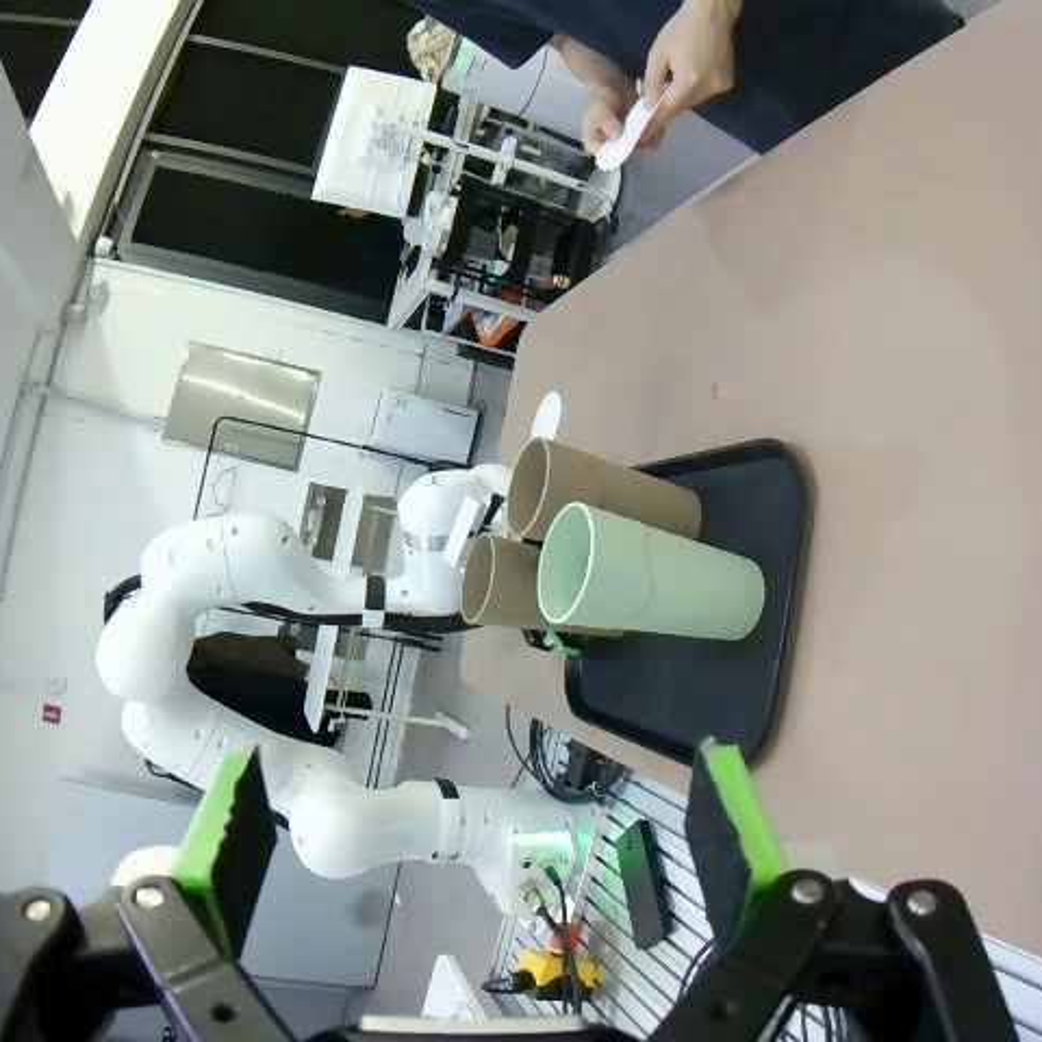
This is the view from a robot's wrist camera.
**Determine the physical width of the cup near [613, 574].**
7.3 centimetres

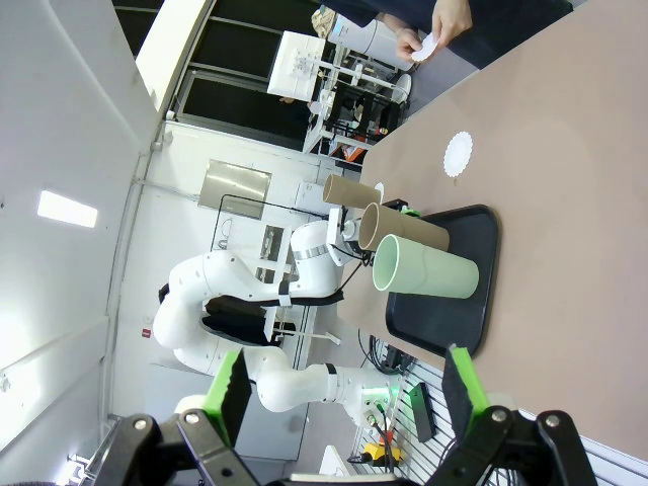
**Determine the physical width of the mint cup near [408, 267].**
7.4 centimetres

